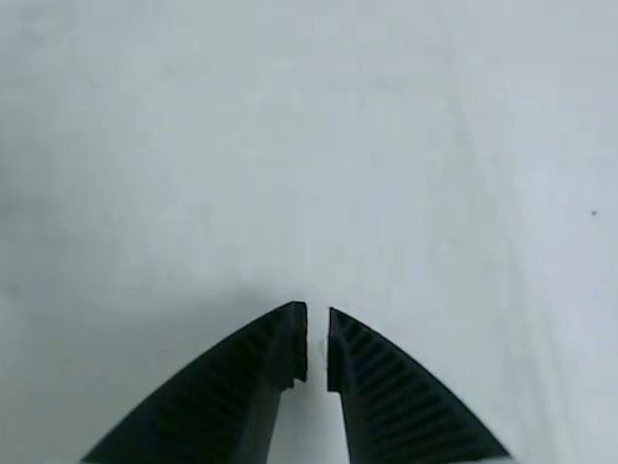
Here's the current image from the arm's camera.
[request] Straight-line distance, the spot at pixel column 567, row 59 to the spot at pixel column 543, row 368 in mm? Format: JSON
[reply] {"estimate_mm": 98}
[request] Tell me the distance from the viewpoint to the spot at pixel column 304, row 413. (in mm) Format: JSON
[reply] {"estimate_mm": 159}
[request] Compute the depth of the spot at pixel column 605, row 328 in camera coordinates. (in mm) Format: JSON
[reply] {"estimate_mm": 163}
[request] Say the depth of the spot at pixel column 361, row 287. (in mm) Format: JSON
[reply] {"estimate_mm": 163}
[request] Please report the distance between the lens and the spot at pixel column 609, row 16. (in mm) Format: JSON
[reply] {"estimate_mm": 169}
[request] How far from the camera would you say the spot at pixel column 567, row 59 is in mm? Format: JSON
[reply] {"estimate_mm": 168}
